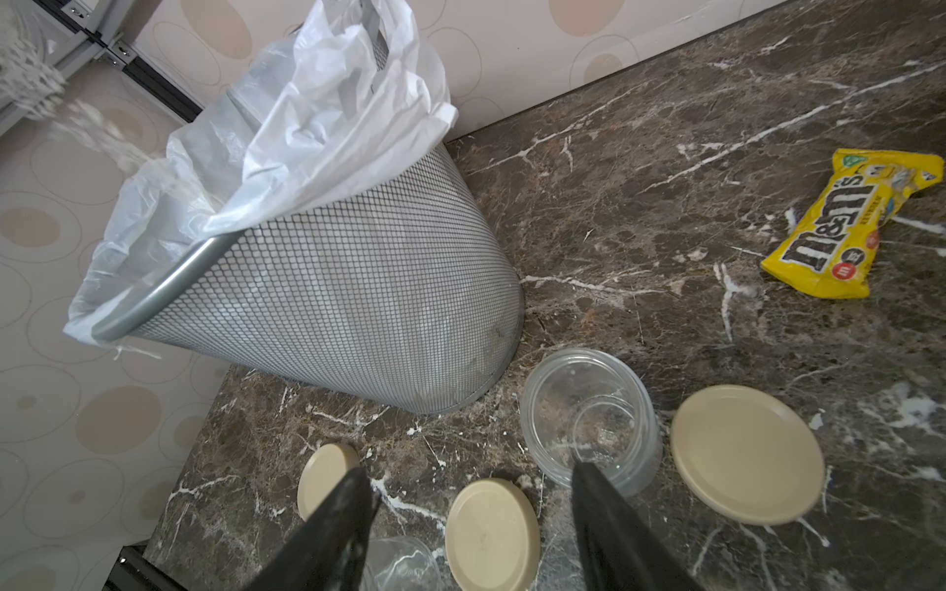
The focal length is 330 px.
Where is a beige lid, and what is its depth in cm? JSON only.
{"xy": [490, 520], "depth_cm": 28.2}
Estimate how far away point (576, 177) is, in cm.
43.4
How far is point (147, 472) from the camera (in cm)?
59.9
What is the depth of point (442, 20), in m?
0.510
